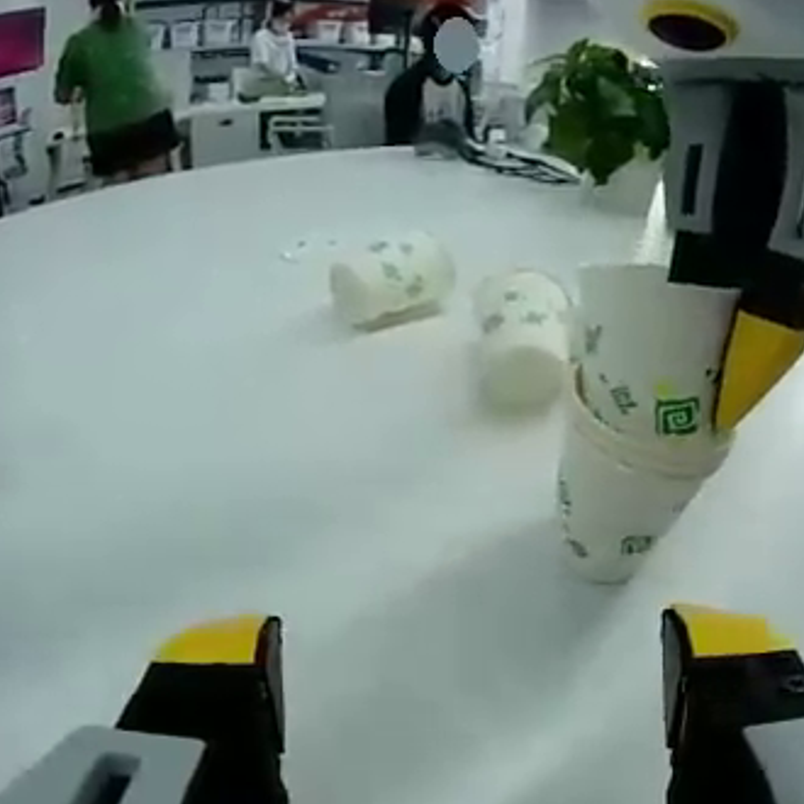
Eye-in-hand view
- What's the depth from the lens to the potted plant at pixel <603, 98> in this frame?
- 73.9 centimetres
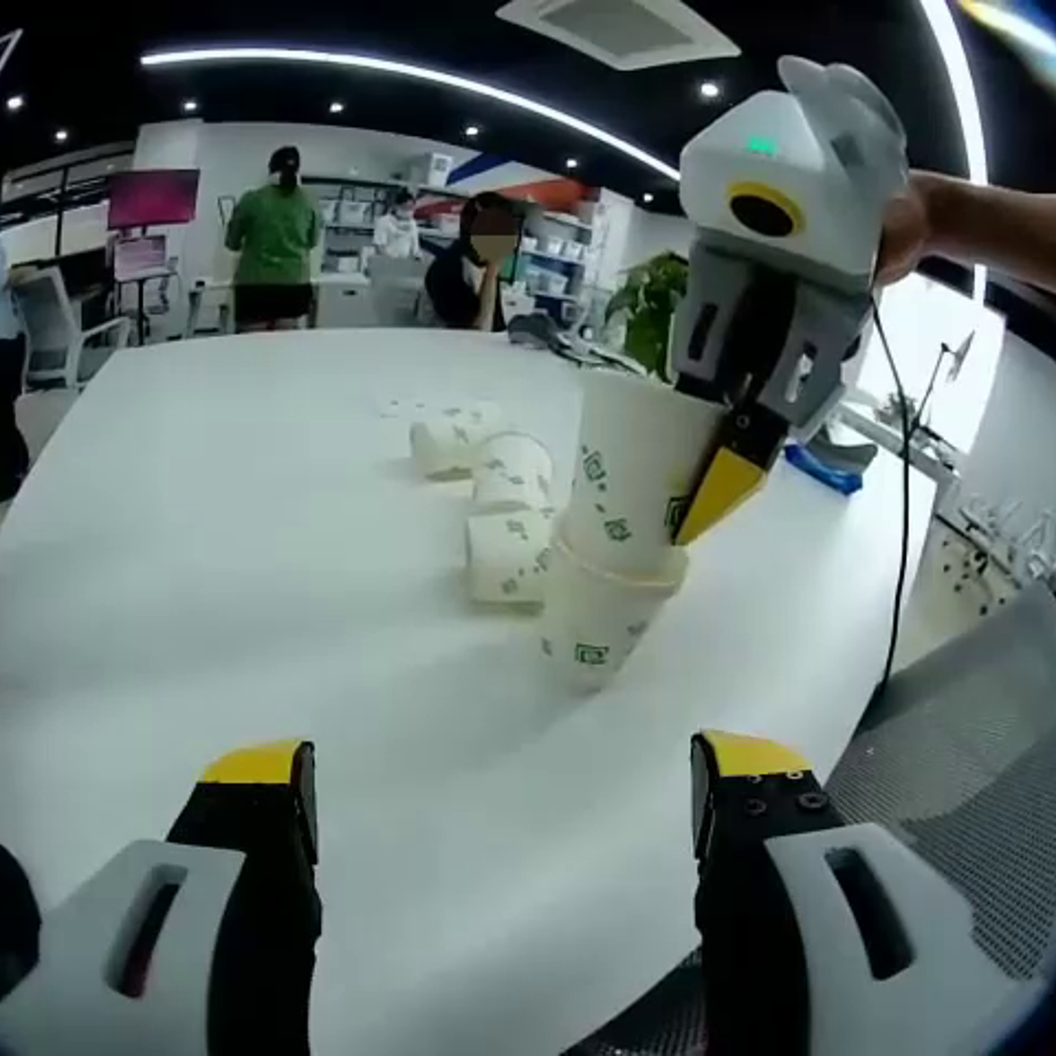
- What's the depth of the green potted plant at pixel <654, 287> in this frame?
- 77.4 centimetres
